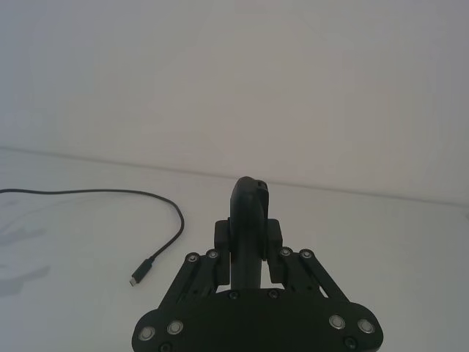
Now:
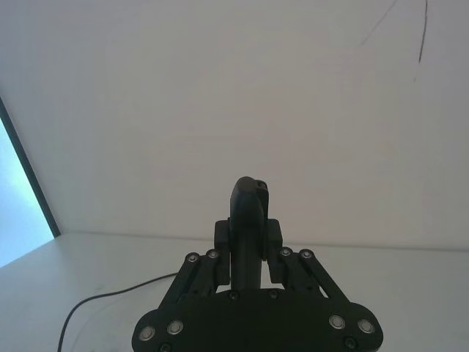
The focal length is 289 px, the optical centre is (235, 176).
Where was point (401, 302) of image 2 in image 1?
[352, 234]
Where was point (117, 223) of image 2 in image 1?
[41, 135]
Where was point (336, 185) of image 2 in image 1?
[304, 120]
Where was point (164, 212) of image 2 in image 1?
[105, 128]
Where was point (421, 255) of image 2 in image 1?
[367, 198]
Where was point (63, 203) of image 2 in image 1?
out of view
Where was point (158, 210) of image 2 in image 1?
[98, 124]
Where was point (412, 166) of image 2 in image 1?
[379, 111]
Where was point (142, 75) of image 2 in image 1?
out of view
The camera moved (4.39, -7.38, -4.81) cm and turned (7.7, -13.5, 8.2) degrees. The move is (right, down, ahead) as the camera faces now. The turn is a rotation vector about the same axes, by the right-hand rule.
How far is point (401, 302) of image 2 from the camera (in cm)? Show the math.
Same point in image 1: (352, 234)
Lens distortion: small
Corrected for the turn = (352, 234) rotated by (-7.7, 13.5, -8.2) degrees = (460, 261)
Parallax in x = 460 − 401 = 59 px
Pixels from centre = 460 − 235 = 225 px
Depth = (focal length × move right − pixels from centre × move ahead) ÷ parallax = (289 × 4.39 − 225 × (-4.81)) ÷ 59 = (1268.71 − (-1082.25)) ÷ 59 = 2350.96 ÷ 59 = 39.8 cm
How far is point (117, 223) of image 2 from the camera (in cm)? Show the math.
Same point in image 1: (41, 135)
Lens distortion: small
Corrected for the turn = (41, 135) rotated by (-7.7, 13.5, -8.2) degrees = (127, 197)
Parallax in y = 197 − 223 = -26 px
Pixels from centre = 197 − 176 = 21 px
Depth = (focal length × move down − pixels from centre × move ahead) ÷ parallax = (289 × (-7.38) − 21 × (-4.81)) ÷ (-26) = (-2132.82 − (-101.01)) ÷ (-26) = -2031.81 ÷ (-26) = 78.1 cm
